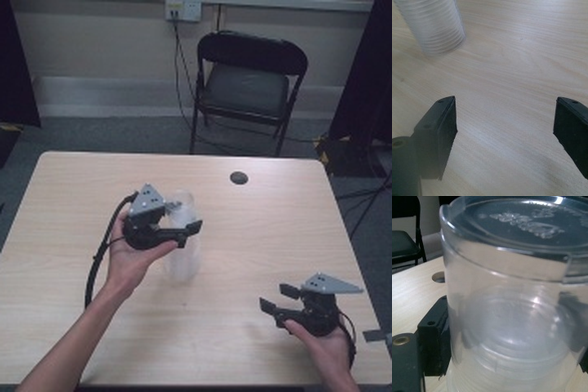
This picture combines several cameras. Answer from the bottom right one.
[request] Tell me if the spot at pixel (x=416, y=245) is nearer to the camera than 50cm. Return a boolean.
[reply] false
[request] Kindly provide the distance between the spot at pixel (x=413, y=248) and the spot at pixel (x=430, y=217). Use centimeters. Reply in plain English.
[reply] The distance of the spot at pixel (x=413, y=248) from the spot at pixel (x=430, y=217) is about 70.9cm.
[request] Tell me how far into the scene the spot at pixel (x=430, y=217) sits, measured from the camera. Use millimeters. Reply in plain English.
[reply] From the lens, the spot at pixel (x=430, y=217) is about 1584mm away.
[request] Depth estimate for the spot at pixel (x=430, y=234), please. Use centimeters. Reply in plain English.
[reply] Seen from the camera, the spot at pixel (x=430, y=234) lies at a depth of 168.2cm.
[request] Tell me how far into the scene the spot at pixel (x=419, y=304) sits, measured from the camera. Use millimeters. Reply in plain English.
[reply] The distance from the camera to the spot at pixel (x=419, y=304) is 340mm.
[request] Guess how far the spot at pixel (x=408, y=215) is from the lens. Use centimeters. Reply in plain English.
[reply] The range from the camera to the spot at pixel (x=408, y=215) is 90.8cm.
